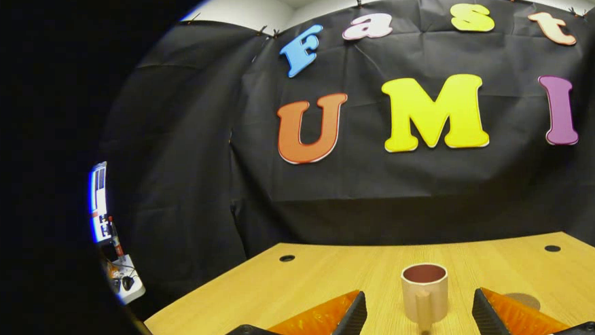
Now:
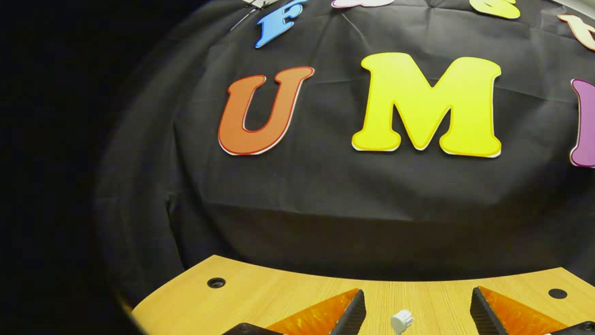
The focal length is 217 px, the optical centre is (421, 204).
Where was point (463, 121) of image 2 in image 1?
[459, 124]
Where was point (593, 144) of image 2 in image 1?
[568, 125]
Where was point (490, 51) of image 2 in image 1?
[473, 65]
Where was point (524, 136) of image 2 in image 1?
[506, 127]
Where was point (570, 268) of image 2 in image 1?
[570, 231]
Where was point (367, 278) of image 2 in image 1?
[403, 244]
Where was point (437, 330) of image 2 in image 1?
[453, 266]
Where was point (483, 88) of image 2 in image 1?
[470, 97]
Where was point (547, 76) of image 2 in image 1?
[521, 77]
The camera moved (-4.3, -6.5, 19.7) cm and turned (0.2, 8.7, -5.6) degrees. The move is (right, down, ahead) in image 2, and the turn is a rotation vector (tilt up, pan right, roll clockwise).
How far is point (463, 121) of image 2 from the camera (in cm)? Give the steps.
In image 1: (459, 124)
Lens distortion: too large to triangulate
Estimated depth ~ 43.7 cm
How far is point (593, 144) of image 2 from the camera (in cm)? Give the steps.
In image 1: (568, 125)
Lens distortion: too large to triangulate
Estimated depth ~ 43.5 cm
